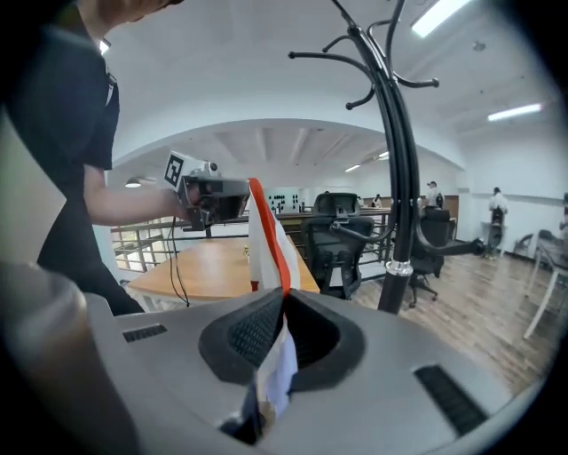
Prompt: The spot at pixel [401, 239] or the spot at pixel [214, 124], which one's closer? Answer in a sentence.
Response: When the spot at pixel [214, 124] and the spot at pixel [401, 239] are compared by distance to the camera, the closer is the spot at pixel [401, 239].

Prompt: Judging from the image, how far is the spot at pixel [214, 124] from the spot at pixel [298, 101]? Answer in a sentence.
Response: As the crow flies, the spot at pixel [214, 124] to the spot at pixel [298, 101] is 1.043 m.

Prompt: Please determine how far apart the spot at pixel [315, 126] and the spot at pixel [210, 287] are. Answer in a sentence.
Response: distance from the spot at pixel [315, 126] to the spot at pixel [210, 287] is roughly 1.978 m

Prompt: Which is closer to the camera if you compare the spot at pixel [298, 101] and the spot at pixel [315, 126]? Answer in a sentence.
Response: Weighing the spot at pixel [298, 101] against the spot at pixel [315, 126] for camera distance, the nearer is the spot at pixel [298, 101].

Prompt: So how far away from us is the spot at pixel [188, 255] in this picture? Answer in a sentence.
Response: By my estimate, the spot at pixel [188, 255] is 0.904 m from the camera.

Prompt: When you look at this photo, can you tell me which of the two, the spot at pixel [345, 279] or the spot at pixel [210, 287], is positioned farther away from the camera that took it? Answer in a sentence.
Response: Of the spot at pixel [345, 279] and the spot at pixel [210, 287], the camera is farther from the spot at pixel [345, 279].

Prompt: Based on this photo, what's the distance between the spot at pixel [401, 239] and the spot at pixel [188, 255]? Answer in a sentence.
Response: In the real scene, the spot at pixel [401, 239] and the spot at pixel [188, 255] are separated by 1.224 m, point to point.

